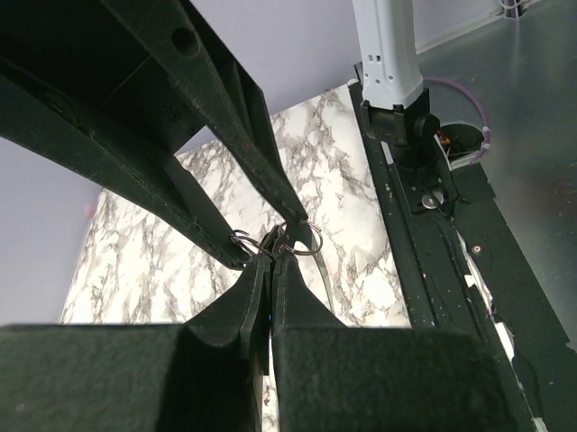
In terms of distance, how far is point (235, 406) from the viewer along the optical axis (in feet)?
0.209

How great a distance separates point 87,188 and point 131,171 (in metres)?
0.945

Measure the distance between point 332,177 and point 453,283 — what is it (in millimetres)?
274

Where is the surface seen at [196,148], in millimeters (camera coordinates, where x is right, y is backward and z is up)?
(-232, -866, 178)

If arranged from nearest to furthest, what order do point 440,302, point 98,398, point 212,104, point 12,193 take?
point 98,398 → point 212,104 → point 440,302 → point 12,193

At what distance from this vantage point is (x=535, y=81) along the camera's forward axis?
0.553 metres

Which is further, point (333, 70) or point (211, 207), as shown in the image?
point (333, 70)

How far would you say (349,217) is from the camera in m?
0.574

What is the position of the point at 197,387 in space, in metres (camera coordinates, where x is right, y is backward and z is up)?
(-0.013, -0.047, -0.022)

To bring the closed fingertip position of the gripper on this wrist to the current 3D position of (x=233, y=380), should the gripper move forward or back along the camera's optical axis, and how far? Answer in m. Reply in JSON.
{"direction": "back", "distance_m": 0.093}

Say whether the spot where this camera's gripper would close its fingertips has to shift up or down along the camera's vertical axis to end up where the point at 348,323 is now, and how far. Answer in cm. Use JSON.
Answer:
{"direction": "down", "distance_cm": 12.3}

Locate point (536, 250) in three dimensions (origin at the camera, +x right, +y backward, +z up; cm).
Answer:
(30.1, -42.9, -3.7)

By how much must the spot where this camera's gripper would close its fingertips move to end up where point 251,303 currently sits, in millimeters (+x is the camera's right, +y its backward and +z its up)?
(-4, 57, -3)

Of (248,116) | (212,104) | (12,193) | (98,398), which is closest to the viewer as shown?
(98,398)

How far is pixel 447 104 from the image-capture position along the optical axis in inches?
23.91

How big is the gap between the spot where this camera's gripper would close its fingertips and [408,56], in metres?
0.357

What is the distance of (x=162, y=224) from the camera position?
77.1 cm

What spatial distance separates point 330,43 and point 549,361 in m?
0.647

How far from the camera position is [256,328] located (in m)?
0.084

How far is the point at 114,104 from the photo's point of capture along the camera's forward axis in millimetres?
147

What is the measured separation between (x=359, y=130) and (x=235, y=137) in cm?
56.9

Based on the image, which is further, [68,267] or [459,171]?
[68,267]

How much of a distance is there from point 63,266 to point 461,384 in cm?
95.5

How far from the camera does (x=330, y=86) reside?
79.7cm

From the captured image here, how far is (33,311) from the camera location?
2.366 ft

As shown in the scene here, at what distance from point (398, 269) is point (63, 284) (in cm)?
73.8

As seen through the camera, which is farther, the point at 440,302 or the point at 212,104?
the point at 440,302
